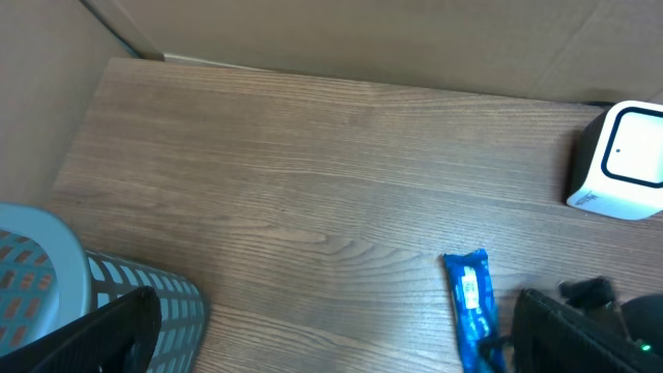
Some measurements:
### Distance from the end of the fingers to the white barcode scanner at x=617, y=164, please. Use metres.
Close to 0.449 m.

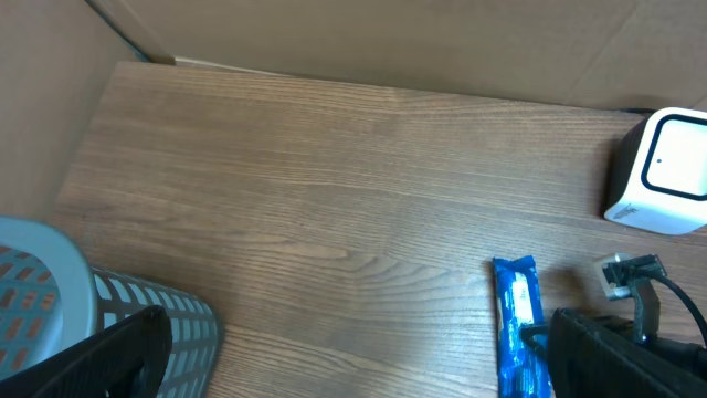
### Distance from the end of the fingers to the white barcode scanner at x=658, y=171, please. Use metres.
Close to 0.450 m.

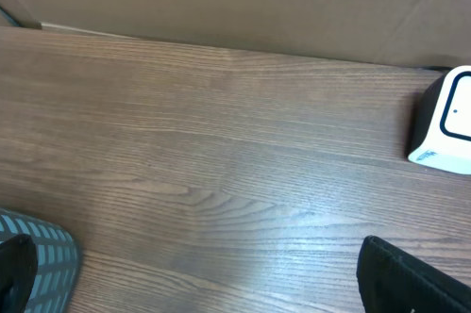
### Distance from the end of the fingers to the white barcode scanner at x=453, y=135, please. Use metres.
Close to 0.446 m.

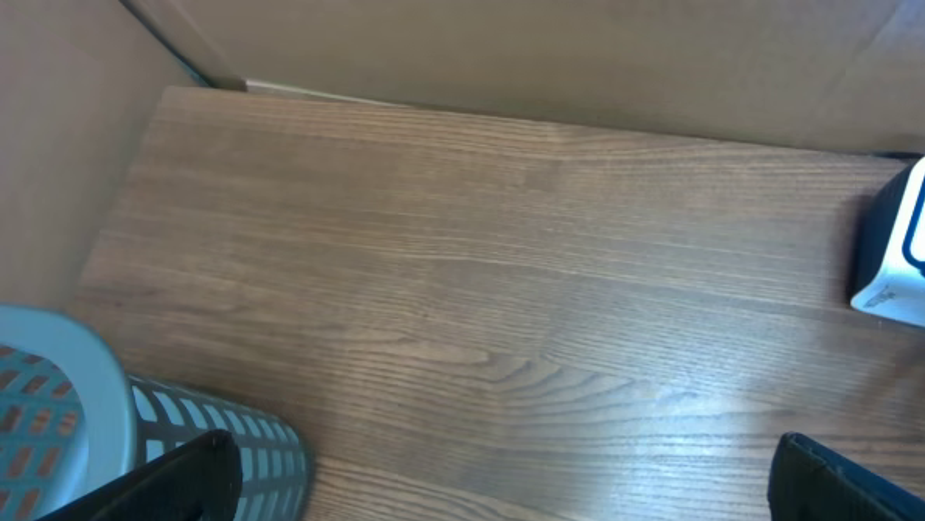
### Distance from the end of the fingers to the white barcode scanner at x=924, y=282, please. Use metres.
Close to 0.441 m.

